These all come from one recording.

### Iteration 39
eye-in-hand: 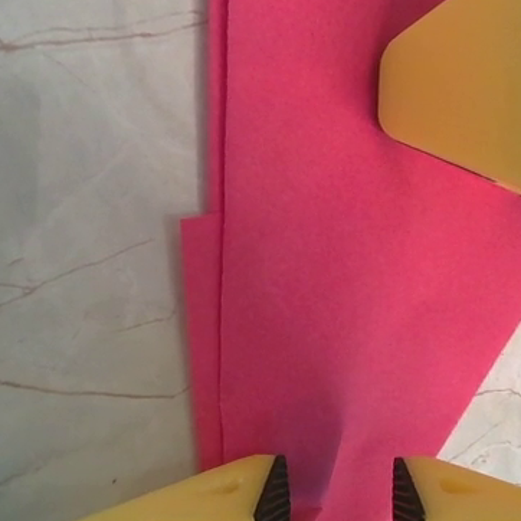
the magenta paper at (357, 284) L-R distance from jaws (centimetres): right 0.3

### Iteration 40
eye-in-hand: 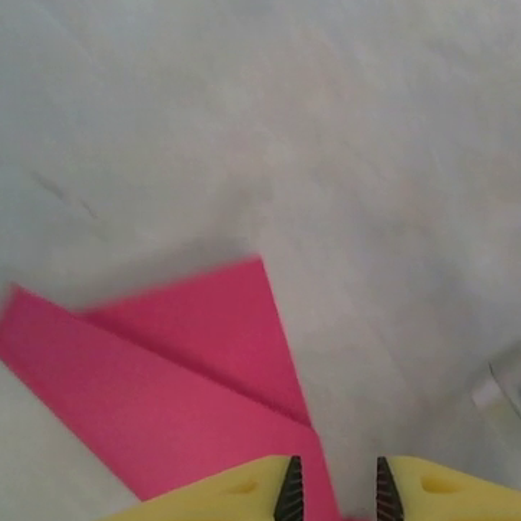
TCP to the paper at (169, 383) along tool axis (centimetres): 6.8
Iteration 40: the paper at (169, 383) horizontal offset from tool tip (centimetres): left 5.0
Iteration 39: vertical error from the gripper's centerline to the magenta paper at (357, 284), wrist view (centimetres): up 2.6
